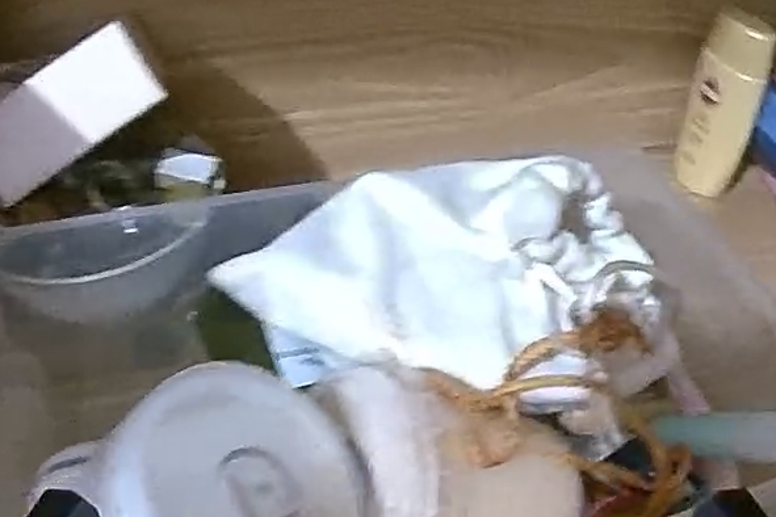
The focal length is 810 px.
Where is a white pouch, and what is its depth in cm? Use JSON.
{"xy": [458, 265], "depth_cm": 20.6}
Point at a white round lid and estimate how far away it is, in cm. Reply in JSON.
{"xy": [233, 501], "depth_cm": 16.4}
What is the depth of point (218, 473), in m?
0.17
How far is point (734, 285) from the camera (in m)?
0.26
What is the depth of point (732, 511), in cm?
10.1
